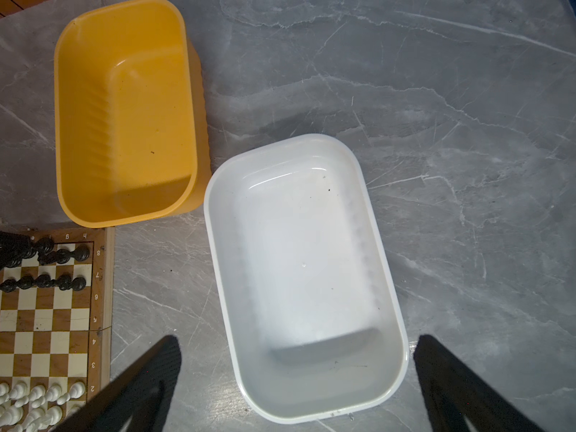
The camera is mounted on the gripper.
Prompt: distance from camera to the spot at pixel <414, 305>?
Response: Approx. 11.0 inches.

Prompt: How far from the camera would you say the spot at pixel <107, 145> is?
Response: Approx. 13.4 inches.

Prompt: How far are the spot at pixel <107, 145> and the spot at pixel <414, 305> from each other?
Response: Approx. 17.3 inches.

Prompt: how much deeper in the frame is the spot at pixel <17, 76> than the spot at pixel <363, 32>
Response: Approx. 2.8 inches.

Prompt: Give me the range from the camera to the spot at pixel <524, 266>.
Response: Approx. 10.5 inches.

